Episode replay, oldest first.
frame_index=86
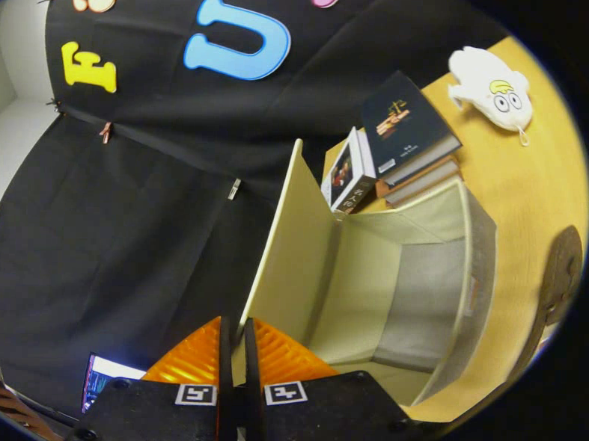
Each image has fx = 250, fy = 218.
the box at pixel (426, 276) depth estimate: 34.4 centimeters.
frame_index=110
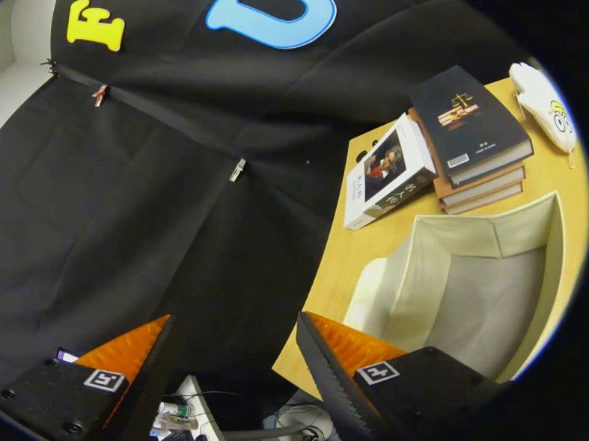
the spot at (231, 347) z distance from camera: 76.4 centimeters.
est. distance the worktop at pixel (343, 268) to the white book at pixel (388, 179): 25.0 centimeters.
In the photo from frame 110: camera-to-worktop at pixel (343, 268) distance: 55.4 centimeters.
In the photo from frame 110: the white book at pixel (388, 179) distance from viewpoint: 44.6 centimeters.
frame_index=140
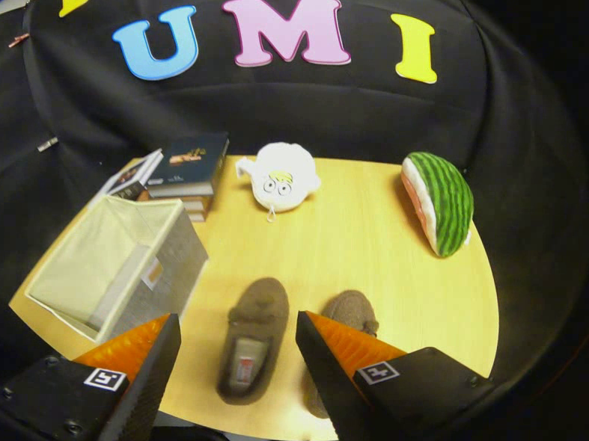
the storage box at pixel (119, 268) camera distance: 40.5 centimeters.
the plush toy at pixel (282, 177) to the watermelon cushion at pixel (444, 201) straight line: 34.9 centimeters.
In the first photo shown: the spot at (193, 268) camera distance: 90.1 centimeters.
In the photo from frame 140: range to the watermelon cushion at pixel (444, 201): 42.9 centimeters.
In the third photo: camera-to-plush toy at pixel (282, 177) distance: 51.4 centimeters.
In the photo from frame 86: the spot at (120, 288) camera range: 72.8 centimeters.
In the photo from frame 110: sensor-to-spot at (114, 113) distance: 73.2 centimeters.
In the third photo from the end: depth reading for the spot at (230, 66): 62.6 centimeters.
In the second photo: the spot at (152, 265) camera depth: 69.8 centimeters.
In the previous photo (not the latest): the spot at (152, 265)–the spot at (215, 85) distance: 74.5 centimeters.
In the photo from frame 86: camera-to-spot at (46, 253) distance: 59.9 centimeters.
